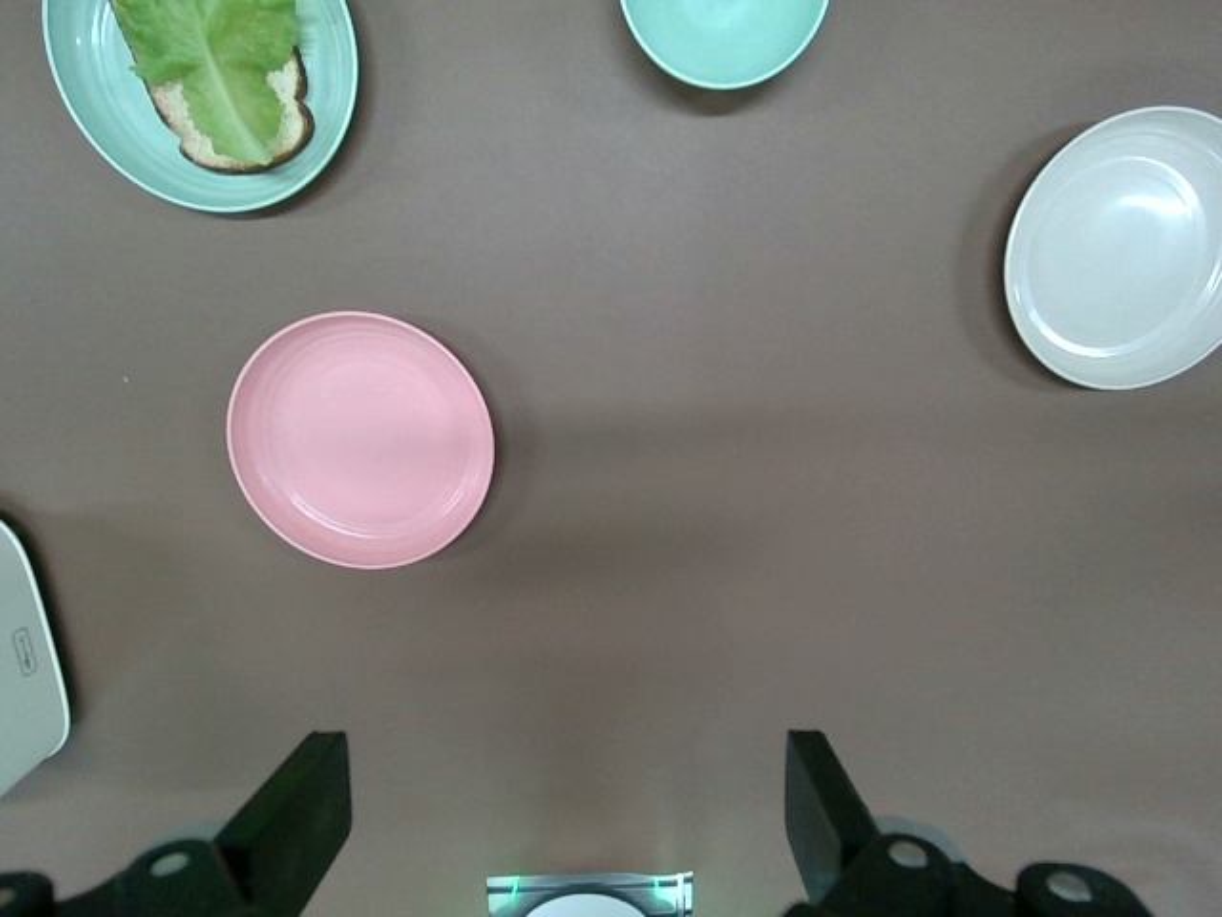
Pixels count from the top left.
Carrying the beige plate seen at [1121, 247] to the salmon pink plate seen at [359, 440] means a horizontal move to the left in the frame.
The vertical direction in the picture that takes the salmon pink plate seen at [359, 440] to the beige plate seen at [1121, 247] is up.
